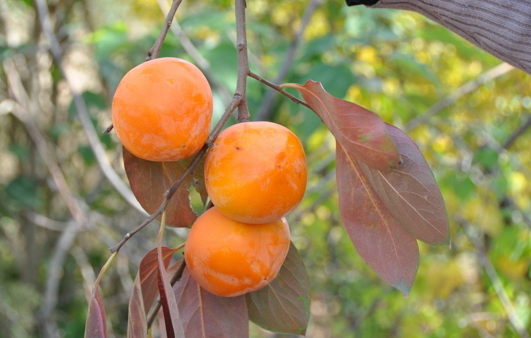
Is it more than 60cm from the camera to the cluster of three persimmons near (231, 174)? no
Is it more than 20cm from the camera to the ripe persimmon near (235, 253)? yes
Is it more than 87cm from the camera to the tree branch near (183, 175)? no
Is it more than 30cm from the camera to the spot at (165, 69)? yes
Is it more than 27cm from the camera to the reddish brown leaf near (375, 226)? yes
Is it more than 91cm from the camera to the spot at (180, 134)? no
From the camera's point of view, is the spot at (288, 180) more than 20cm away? yes
